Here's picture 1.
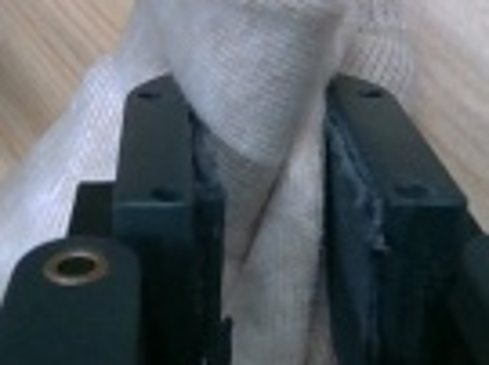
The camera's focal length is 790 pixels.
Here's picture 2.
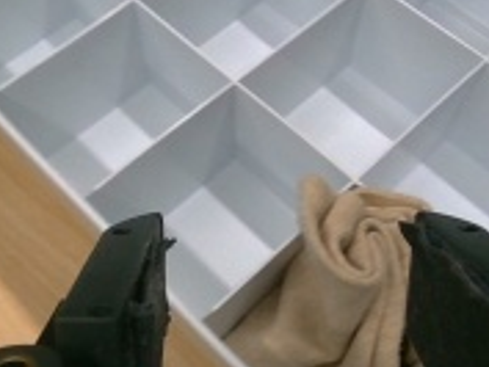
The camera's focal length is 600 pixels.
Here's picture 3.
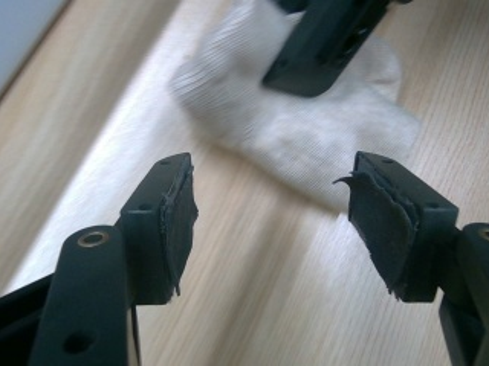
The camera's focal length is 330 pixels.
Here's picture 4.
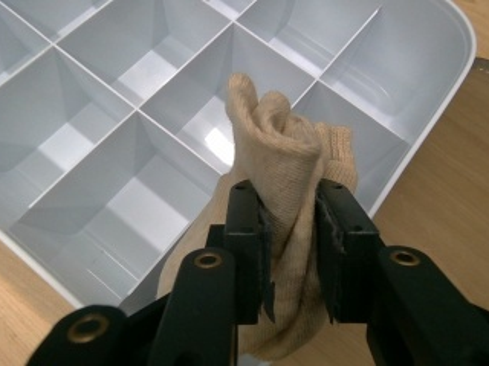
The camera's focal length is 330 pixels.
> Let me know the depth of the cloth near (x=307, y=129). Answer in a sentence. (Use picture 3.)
The cloth near (x=307, y=129) sits about 124 millimetres away.
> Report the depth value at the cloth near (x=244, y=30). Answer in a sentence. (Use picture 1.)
It's 82 millimetres away.
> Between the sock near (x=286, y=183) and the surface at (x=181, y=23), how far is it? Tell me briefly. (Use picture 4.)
About 195 millimetres apart.
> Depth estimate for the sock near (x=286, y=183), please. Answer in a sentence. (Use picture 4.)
I'd estimate 85 millimetres.
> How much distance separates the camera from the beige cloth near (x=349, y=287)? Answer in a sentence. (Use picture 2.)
The depth is 176 millimetres.
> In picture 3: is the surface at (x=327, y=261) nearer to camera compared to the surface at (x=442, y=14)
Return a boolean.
true
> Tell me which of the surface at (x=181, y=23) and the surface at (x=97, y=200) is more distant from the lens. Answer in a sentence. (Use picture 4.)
The surface at (x=181, y=23), it's more distant.
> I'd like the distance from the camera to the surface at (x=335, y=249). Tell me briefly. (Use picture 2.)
About 179 millimetres.
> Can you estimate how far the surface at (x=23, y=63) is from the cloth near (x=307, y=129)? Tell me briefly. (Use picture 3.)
Straight line: 125 millimetres.
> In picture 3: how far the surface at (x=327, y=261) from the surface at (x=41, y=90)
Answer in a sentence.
The distance is about 141 millimetres.
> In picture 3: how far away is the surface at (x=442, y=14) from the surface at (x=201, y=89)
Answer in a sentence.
That's roughly 130 millimetres.
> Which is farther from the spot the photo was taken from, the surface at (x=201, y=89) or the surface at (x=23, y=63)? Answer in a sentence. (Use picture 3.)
The surface at (x=23, y=63) is deeper.
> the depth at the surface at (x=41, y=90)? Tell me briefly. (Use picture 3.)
Maybe 144 millimetres.
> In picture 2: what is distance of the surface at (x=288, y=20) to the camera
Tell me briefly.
Roughly 322 millimetres from the viewpoint.
